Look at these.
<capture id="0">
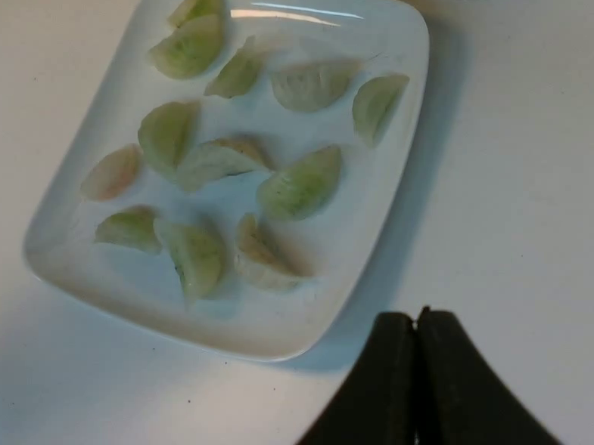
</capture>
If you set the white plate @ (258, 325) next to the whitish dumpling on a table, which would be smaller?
The whitish dumpling.
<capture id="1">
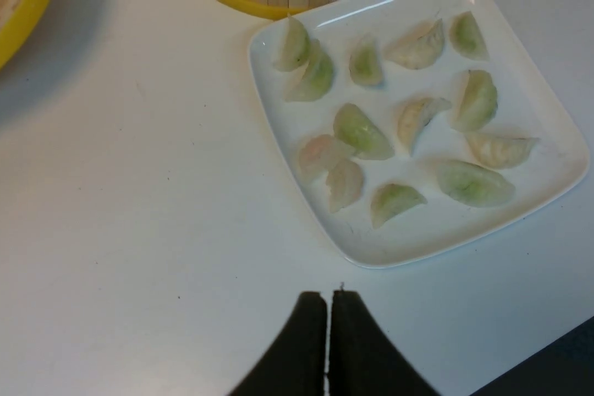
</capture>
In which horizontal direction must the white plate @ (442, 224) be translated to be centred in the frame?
Left.
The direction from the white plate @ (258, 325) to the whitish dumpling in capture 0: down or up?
Up.
